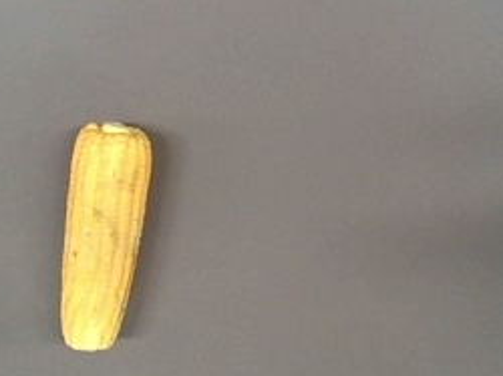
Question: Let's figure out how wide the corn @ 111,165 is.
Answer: Maybe 4.8 centimetres.

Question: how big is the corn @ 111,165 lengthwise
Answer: Estimated 15.4 centimetres.

